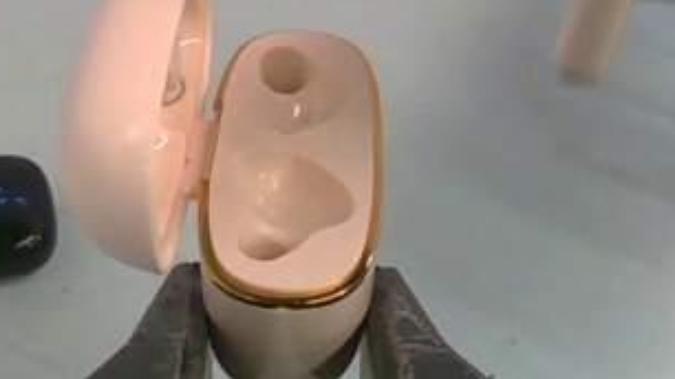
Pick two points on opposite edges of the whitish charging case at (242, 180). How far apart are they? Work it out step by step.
Real size ~ 4.1 cm
Edge pixels: (76, 76), (373, 262)
Size in the image = sqrt((373 - 76)**2 + (262 - 76)**2) = 350 px
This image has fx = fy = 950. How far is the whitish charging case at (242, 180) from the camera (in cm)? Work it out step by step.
Distance from the camera = focal length * real size / size in the image = 950 * 4.1 / 350 = 11.1 cm
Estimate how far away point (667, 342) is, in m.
0.364
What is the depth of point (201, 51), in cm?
12.6
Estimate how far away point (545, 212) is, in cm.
40.6
